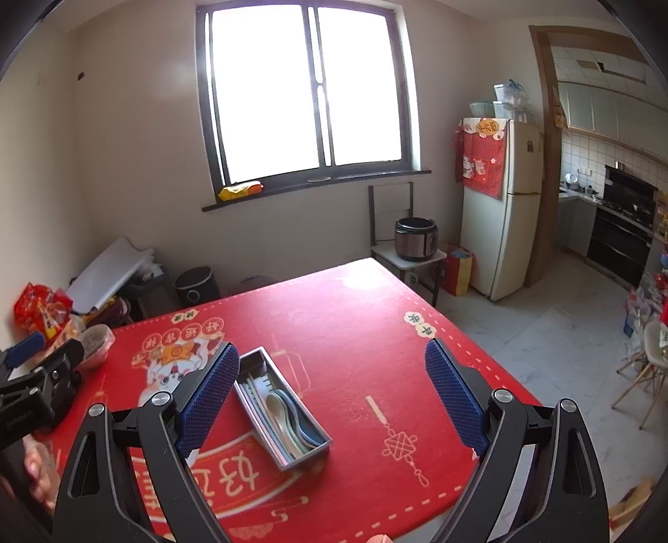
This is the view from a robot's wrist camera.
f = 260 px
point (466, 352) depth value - 0.51 metres
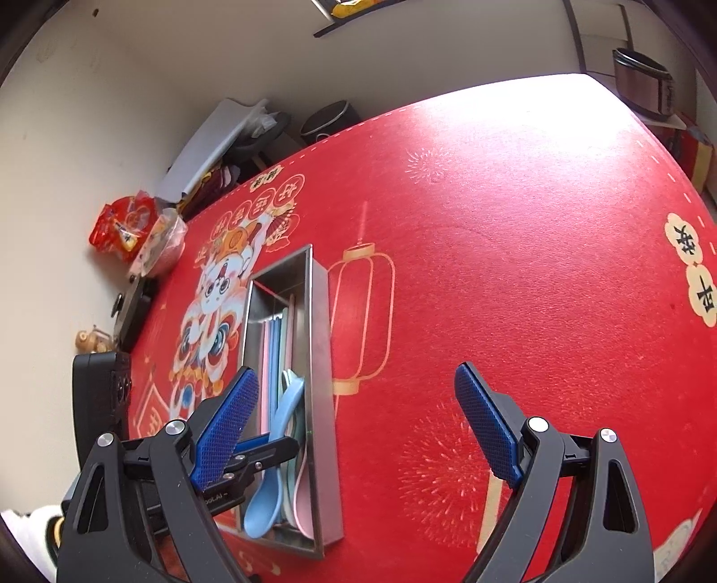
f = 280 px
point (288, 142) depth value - 1.13 metres
